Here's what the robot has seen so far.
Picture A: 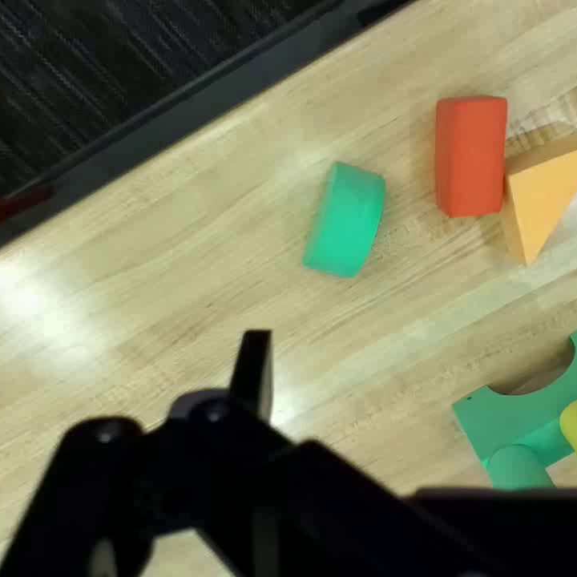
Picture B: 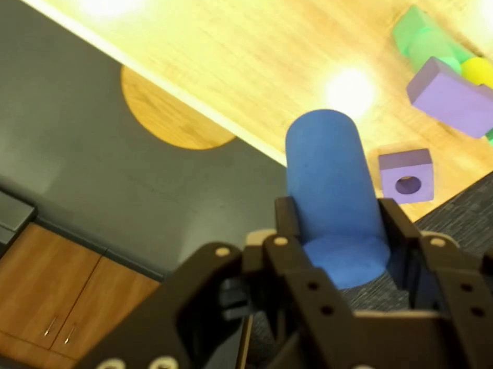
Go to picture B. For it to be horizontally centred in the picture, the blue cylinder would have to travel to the left.
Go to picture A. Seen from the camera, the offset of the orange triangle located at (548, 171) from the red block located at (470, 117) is 5.7 centimeters to the right, 3.0 centimeters down and 2.0 centimeters forward.
